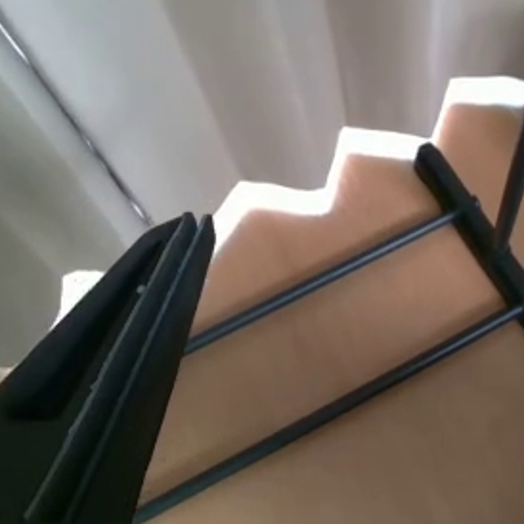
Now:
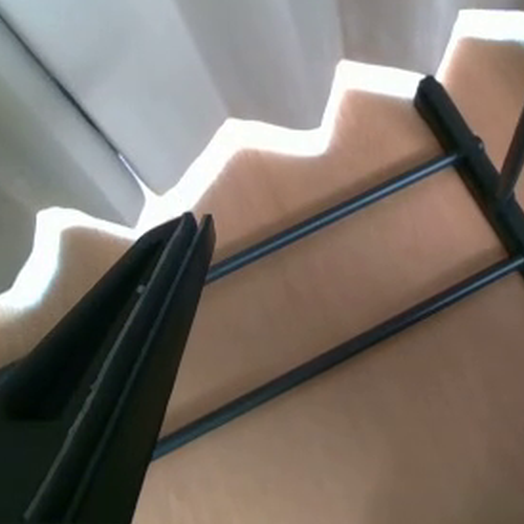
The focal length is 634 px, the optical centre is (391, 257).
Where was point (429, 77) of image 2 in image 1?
[427, 142]
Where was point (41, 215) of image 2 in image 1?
[66, 278]
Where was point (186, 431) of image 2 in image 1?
[196, 481]
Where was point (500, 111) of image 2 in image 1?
[493, 171]
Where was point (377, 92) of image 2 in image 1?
[378, 156]
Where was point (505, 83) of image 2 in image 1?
[497, 144]
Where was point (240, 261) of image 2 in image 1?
[251, 315]
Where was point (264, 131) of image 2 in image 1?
[273, 192]
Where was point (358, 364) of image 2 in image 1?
[365, 412]
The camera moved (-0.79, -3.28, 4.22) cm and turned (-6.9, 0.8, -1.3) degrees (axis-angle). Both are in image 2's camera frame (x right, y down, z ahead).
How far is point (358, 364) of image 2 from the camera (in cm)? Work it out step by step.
In image 1: (365, 412)
Lens distortion: small
With the camera's turn undone = (365, 412) rotated by (6.9, -0.8, 1.3) degrees = (354, 332)
Shift in y = 332 − 364 = -32 px
Pixels from centre = 332 − 257 = 75 px
Depth = (focal length × move down − pixels from centre × move ahead) ÷ shift = (634 × (-3.28) − 75 × 4.22) ÷ (-32) = (-2079.52 − 316.5) ÷ (-32) = -2396.02 ÷ (-32) = 74.9 cm
